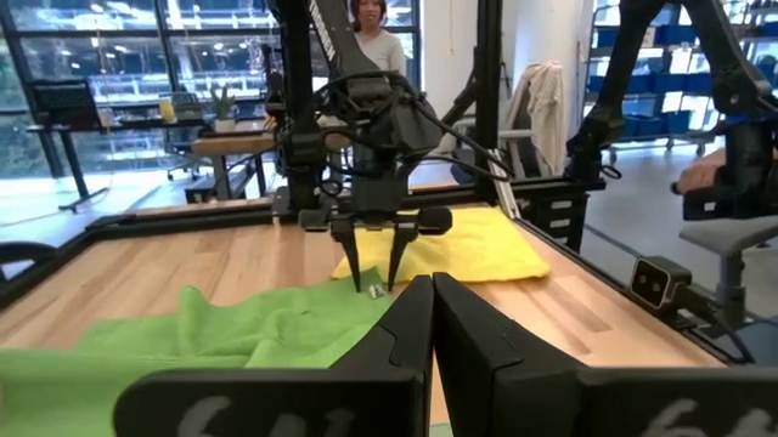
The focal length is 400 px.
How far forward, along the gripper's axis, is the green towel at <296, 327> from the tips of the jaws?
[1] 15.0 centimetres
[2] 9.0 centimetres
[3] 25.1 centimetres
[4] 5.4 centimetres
3
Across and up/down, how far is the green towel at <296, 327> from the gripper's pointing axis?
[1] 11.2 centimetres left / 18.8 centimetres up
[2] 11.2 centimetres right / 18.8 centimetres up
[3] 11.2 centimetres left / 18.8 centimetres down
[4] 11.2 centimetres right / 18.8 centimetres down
3
